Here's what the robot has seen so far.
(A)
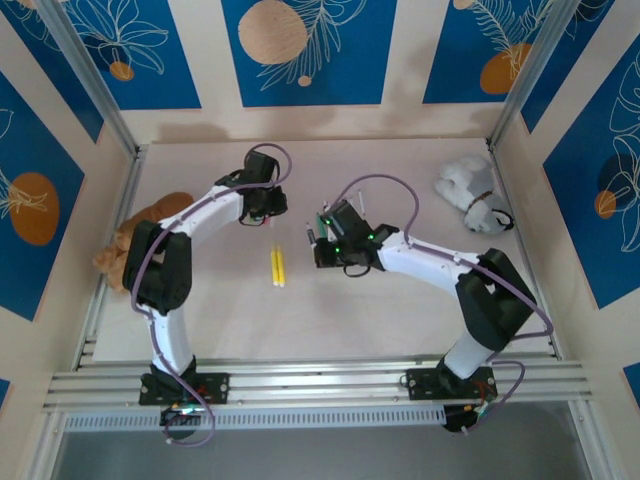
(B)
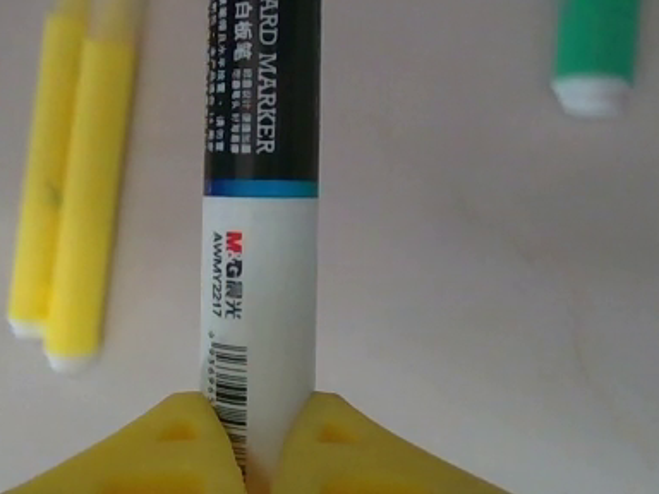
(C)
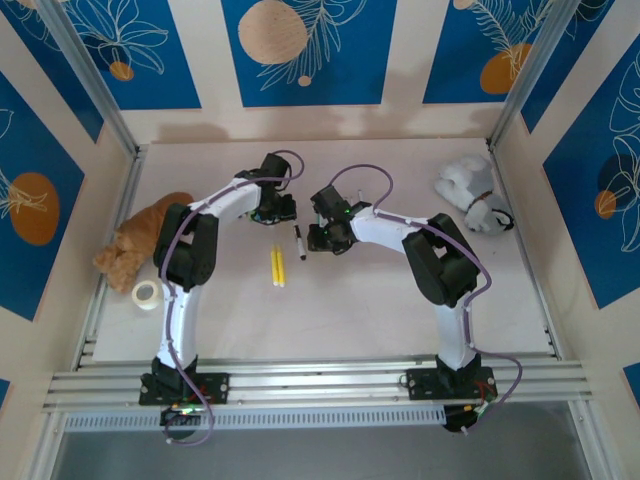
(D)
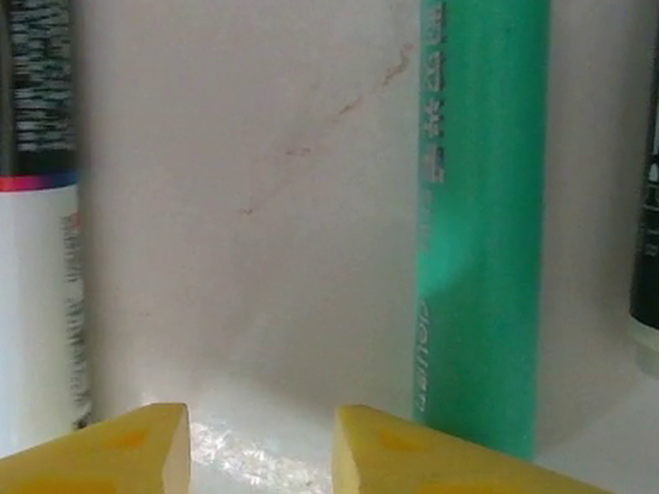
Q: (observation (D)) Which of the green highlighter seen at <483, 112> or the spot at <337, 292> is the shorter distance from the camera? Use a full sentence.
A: Depth-wise, of the green highlighter seen at <483, 112> and the spot at <337, 292>, the nearer is the green highlighter seen at <483, 112>.
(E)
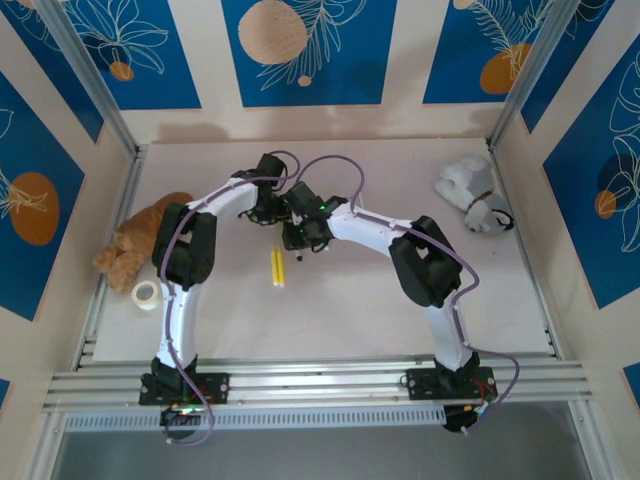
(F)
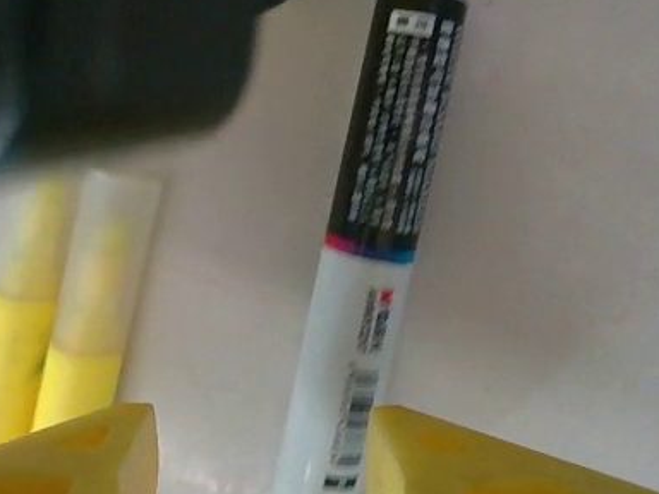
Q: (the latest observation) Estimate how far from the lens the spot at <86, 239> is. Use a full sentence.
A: Along the camera's viewing axis, the spot at <86, 239> is 126 mm out.
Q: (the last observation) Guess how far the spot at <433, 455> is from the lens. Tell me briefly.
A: The spot at <433, 455> sits 78 mm from the camera.
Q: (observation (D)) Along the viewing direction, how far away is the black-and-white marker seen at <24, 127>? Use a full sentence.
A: The black-and-white marker seen at <24, 127> lies at roughly 95 mm from the camera.
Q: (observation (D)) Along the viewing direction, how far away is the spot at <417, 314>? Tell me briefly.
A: The spot at <417, 314> is at a depth of 92 mm.
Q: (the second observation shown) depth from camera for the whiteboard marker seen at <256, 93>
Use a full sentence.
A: Along the camera's viewing axis, the whiteboard marker seen at <256, 93> is 82 mm out.
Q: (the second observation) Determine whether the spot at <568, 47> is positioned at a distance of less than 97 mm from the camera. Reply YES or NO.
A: NO
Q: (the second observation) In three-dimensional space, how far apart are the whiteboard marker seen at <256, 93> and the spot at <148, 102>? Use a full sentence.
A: The estimated distance from the spot at <148, 102> to the whiteboard marker seen at <256, 93> is 122 mm.
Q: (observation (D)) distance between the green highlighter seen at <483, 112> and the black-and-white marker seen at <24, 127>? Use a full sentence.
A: From the green highlighter seen at <483, 112> to the black-and-white marker seen at <24, 127> it is 65 mm.
